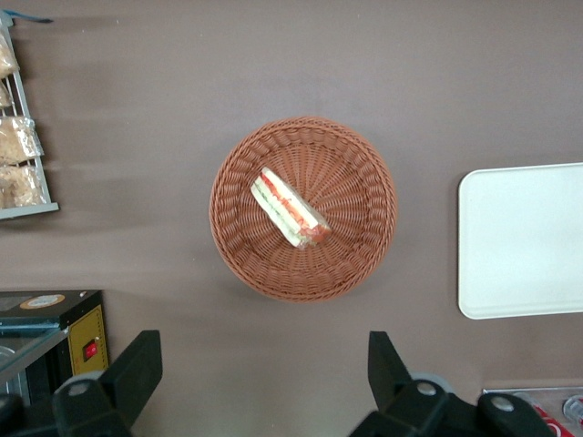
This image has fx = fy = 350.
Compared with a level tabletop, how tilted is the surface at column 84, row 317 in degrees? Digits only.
88
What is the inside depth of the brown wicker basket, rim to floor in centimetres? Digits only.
4.6
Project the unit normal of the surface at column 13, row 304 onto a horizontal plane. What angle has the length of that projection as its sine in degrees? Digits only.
88
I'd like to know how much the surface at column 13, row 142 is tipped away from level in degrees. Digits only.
8
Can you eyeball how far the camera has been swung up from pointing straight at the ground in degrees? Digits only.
8
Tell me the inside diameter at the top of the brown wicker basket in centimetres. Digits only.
27.4
